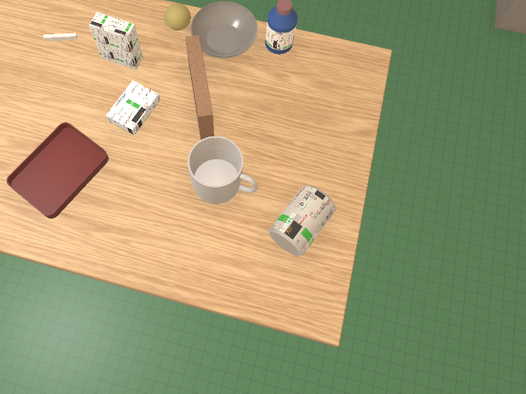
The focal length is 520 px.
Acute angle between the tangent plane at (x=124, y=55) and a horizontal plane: 90 degrees
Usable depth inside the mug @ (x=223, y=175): 9.2 cm
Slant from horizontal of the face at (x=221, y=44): 0 degrees
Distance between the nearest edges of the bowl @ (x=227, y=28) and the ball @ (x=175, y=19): 1.1 cm
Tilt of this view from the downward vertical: 20 degrees
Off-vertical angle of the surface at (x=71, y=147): 90 degrees
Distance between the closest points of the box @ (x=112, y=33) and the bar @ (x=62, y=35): 7.1 cm
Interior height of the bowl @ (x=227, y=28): 3.5 cm
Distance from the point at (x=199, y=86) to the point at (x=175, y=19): 20.9 cm
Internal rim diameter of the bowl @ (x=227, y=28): 13.8 cm
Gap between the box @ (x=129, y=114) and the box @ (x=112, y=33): 4.0 cm
